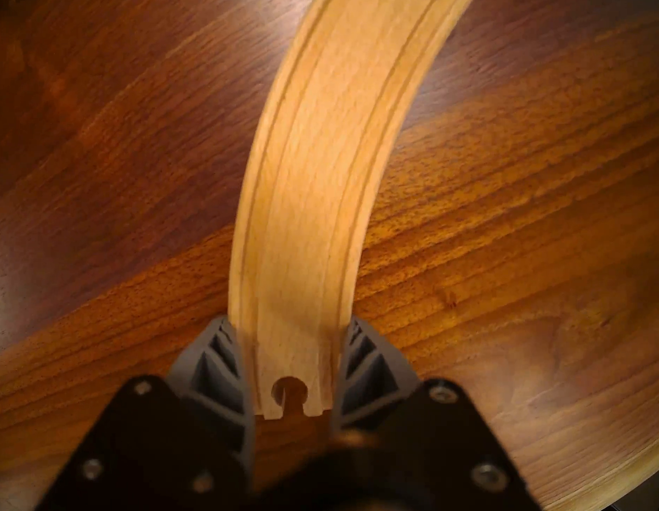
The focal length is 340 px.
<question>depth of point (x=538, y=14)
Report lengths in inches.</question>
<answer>Roughly 4 inches</answer>
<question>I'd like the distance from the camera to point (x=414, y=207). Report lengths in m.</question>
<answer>Roughly 0.12 metres</answer>
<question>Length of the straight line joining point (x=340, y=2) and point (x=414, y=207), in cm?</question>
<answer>Roughly 7 centimetres</answer>
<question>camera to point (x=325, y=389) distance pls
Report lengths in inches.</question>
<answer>Roughly 5 inches</answer>
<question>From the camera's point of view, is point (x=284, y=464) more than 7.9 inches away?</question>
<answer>Nope</answer>
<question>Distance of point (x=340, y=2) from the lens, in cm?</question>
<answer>Roughly 9 centimetres</answer>
